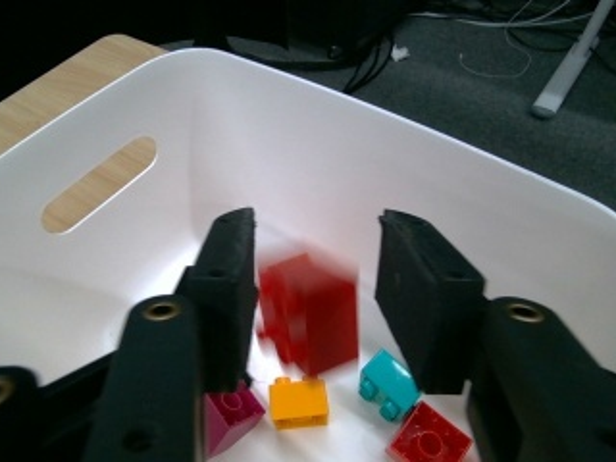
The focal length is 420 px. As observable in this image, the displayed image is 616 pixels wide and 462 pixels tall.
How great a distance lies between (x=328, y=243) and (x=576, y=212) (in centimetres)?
16.1

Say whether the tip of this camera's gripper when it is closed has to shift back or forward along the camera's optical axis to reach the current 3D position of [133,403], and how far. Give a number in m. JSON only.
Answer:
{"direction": "back", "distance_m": 0.064}

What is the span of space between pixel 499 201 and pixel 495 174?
14 mm

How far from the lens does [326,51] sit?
1.548 metres

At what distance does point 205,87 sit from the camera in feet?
0.831

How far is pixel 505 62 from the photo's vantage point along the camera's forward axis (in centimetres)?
155.5

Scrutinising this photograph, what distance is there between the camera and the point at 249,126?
0.262 meters

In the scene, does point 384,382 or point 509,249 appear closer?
point 509,249

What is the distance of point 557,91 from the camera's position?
137.5 cm

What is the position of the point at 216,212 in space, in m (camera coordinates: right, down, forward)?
(-0.073, -0.015, 0.331)

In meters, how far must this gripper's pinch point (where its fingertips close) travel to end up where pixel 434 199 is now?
0.116

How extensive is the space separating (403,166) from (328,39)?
4.652 ft

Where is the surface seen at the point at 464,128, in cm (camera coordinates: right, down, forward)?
(50.1, -33.1, 137.0)

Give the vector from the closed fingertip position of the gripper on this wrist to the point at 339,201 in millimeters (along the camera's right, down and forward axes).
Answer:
(17, -25, 146)

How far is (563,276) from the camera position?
0.604 ft

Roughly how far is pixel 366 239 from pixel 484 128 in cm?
126.1

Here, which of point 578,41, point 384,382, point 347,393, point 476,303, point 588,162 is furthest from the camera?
point 578,41

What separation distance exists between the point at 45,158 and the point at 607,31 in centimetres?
203.8

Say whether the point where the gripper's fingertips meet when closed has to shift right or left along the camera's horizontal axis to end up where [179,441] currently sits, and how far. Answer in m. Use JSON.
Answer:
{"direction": "left", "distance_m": 0.016}

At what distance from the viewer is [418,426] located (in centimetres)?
22.6

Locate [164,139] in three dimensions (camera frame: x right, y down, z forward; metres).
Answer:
(-0.092, -0.059, 0.264)

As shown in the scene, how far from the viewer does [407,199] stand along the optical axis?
22.1 centimetres

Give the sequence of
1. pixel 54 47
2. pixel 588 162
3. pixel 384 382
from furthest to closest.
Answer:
1. pixel 588 162
2. pixel 54 47
3. pixel 384 382

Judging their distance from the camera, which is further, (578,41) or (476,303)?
(578,41)

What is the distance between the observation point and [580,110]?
1.389 meters

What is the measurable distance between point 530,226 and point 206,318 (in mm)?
158

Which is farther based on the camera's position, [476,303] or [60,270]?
[60,270]
